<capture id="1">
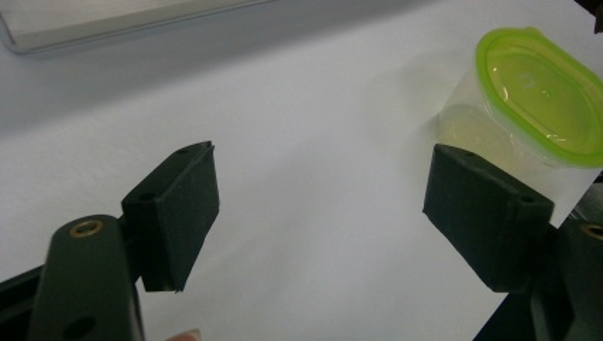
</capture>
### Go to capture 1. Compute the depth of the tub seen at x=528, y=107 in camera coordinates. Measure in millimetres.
178

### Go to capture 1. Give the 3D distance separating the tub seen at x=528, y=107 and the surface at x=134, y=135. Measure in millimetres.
225

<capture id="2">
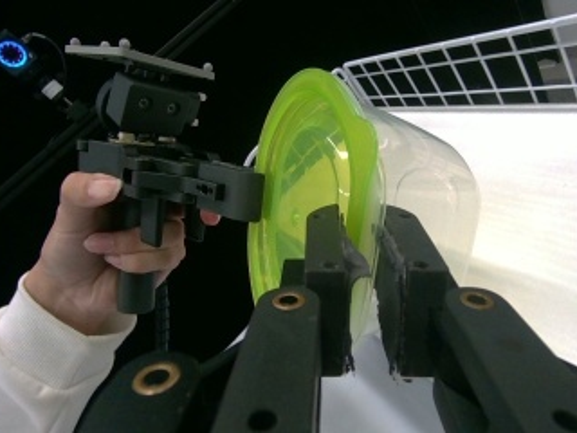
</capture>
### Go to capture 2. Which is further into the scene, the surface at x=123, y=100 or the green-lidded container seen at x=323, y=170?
surface at x=123, y=100

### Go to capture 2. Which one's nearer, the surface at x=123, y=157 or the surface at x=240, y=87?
surface at x=123, y=157

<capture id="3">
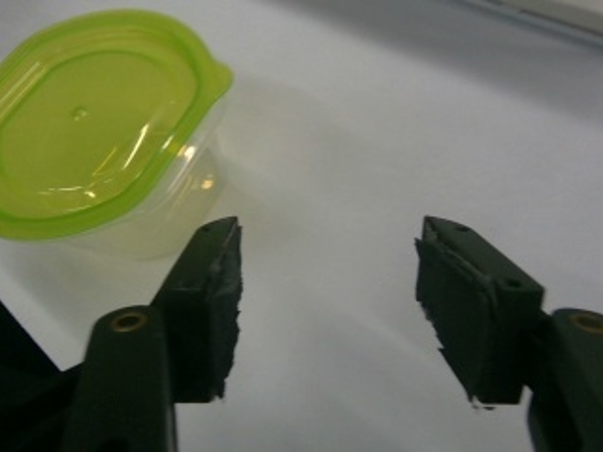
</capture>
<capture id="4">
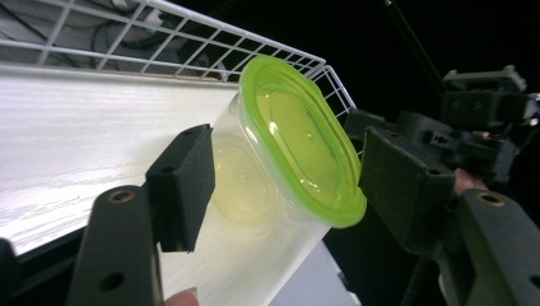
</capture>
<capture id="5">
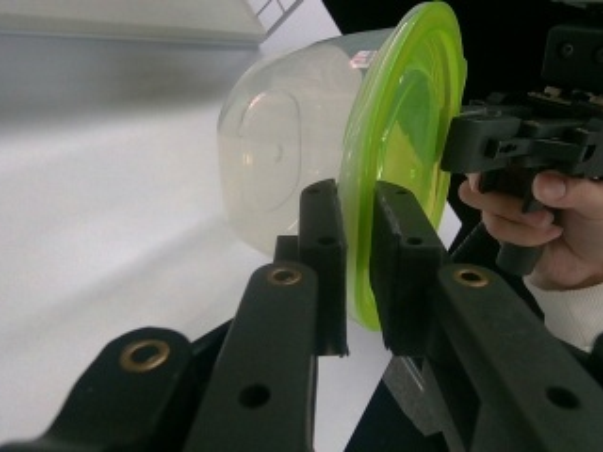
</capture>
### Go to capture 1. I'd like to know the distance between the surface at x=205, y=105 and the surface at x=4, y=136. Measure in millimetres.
98

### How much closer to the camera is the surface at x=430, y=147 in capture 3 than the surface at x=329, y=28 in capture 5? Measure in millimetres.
301

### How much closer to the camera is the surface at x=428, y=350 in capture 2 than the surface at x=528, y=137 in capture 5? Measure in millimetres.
101

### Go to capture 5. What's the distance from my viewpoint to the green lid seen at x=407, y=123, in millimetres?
156

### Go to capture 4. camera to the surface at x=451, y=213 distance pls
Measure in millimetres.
79

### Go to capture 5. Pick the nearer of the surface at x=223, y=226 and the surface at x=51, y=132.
surface at x=51, y=132

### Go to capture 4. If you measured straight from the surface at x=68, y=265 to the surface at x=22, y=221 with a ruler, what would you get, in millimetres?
259

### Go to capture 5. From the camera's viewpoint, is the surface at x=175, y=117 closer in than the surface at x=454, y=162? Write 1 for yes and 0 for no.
0

